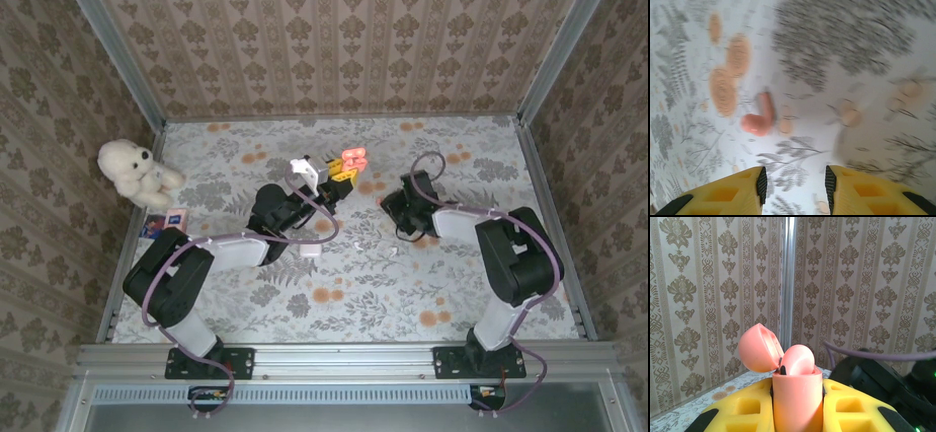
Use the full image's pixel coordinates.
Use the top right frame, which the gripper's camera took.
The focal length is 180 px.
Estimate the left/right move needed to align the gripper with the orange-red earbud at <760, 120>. Left: 2.5 cm
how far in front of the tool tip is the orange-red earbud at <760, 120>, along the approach 4.0 cm
